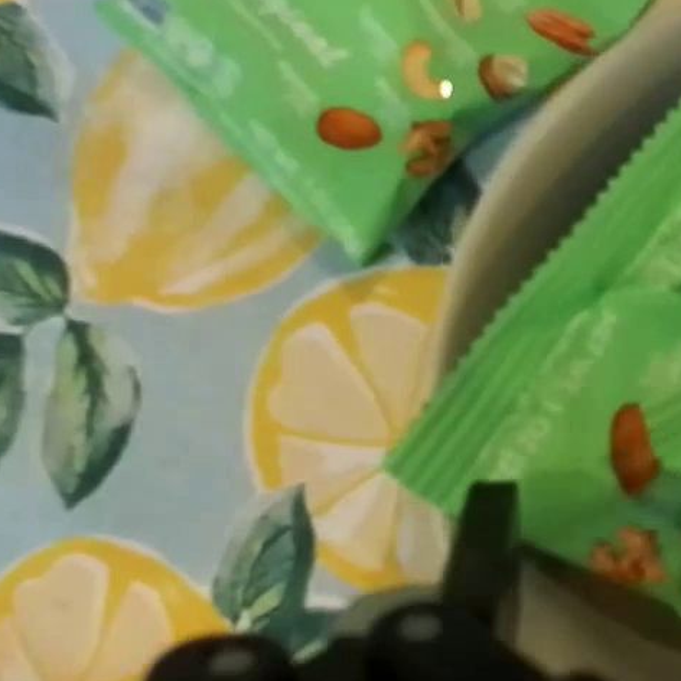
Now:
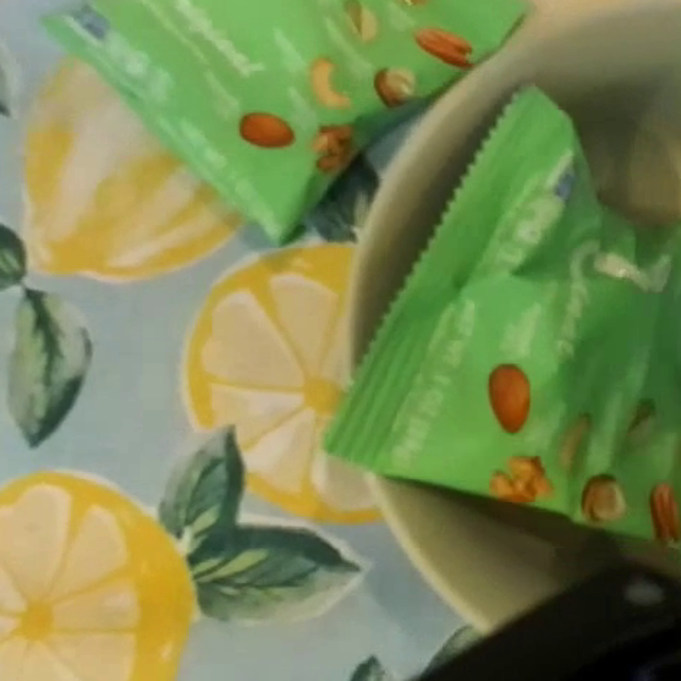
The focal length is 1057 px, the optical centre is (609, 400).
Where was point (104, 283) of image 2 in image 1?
[158, 313]
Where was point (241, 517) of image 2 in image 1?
[310, 599]
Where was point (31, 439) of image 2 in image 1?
[67, 498]
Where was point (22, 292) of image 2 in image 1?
[63, 323]
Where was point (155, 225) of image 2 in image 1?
[217, 245]
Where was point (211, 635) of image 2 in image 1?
out of view
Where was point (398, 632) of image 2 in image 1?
out of view
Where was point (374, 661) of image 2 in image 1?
out of view
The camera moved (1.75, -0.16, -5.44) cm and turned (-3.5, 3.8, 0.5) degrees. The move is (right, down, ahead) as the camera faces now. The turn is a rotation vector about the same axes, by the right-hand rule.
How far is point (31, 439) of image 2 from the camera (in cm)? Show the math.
Same point in image 1: (67, 498)
Lens distortion: small
Corrected for the turn = (67, 498) rotated by (3.5, -3.8, -0.5) degrees = (-22, 441)
Disparity in x = -22 − 31 = -53 px
Pixels from centre = -22 − 609 = -631 px
Depth = (focal length × move right − pixels from centre × move ahead) / disparity = (1057 × 1.75 − (-631) × (-5.44)) / (-53) = (1849.75 − 3432.64) / (-53) = -1582.89 / (-53) = 29.9 cm
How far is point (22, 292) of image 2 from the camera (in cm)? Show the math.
Same point in image 1: (63, 323)
Lens distortion: small
Corrected for the turn = (63, 323) rotated by (3.5, -3.8, -0.5) degrees = (-34, 259)
Disparity in x = -34 − 22 = -56 px
Pixels from centre = -34 − 609 = -643 px
Depth = (focal length × move right − pixels from centre × move ahead) / disparity = (1057 × 1.75 − (-643) × (-5.44)) / (-56) = (1849.75 − 3497.92) / (-56) = -1648.17 / (-56) = 29.4 cm
